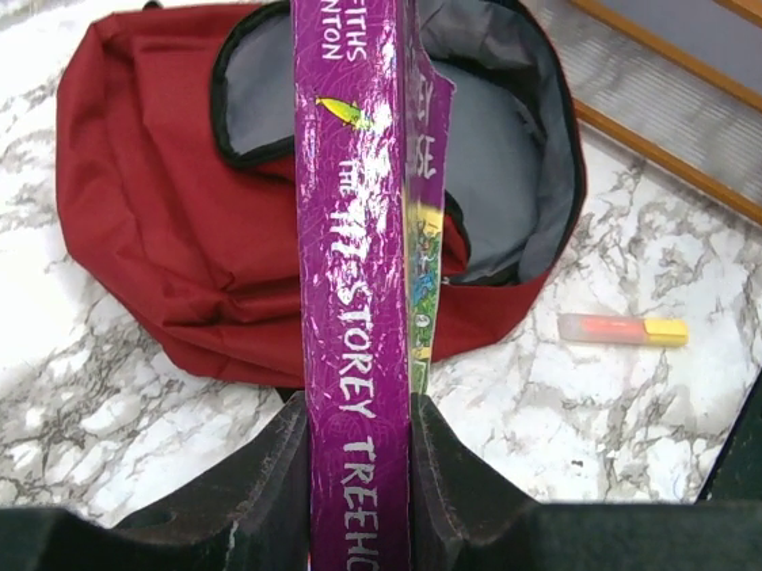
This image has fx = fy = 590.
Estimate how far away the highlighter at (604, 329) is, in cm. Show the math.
Physical span ~ 11.6 cm
Edge pixels: (559, 327), (687, 333)
Span in the image = sqrt((687 - 559)**2 + (333 - 327)**2) = 128 px
Depth = focal length * physical span / span in the image = 590 * 11.6 / 128 = 53.5 cm
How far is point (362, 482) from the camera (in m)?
0.12
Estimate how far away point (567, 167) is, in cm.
47.8
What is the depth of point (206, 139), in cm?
45.1
